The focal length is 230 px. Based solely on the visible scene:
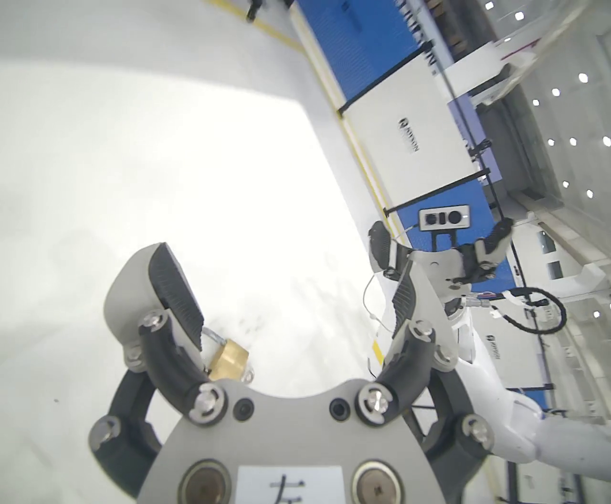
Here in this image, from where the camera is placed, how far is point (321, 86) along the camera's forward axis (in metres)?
2.632

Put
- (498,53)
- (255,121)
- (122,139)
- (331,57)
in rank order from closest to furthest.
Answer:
(122,139) → (255,121) → (331,57) → (498,53)

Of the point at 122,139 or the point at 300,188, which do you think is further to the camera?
the point at 300,188

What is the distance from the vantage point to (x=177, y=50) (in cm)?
120.4

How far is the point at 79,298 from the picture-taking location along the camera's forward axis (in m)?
0.168

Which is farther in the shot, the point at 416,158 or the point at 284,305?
the point at 416,158

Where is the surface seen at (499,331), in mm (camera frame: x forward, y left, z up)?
(2794, -2620, -1023)

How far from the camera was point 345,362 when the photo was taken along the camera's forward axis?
42.2cm

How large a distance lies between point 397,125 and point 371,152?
1.330 feet

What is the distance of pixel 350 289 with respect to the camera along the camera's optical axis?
500mm

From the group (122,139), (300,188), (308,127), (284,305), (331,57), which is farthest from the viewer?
(331,57)

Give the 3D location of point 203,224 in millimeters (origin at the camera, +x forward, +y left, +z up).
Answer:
(267, 109, 33)

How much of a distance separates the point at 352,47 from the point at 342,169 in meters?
1.345

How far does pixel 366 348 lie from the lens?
1.630 feet

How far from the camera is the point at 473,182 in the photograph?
7.793ft

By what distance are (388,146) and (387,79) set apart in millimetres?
686

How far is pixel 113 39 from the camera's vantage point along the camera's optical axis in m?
0.937

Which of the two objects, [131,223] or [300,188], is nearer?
[131,223]

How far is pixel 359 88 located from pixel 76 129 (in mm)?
3078

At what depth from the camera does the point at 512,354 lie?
2788 mm

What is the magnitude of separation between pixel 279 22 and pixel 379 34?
1.048 m

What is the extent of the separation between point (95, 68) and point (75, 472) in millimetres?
356

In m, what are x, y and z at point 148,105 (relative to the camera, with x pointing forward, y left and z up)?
(0.249, 0.169, 0.167)
